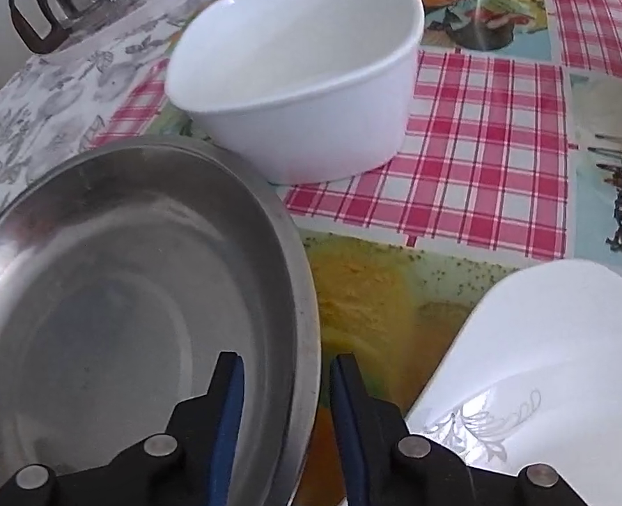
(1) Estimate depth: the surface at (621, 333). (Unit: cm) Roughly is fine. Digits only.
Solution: 10
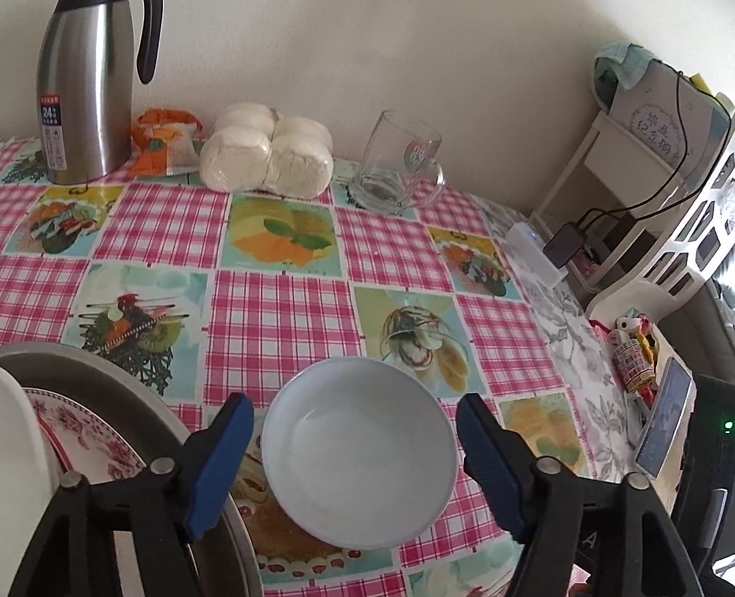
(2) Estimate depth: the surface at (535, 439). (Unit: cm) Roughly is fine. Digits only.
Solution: 28
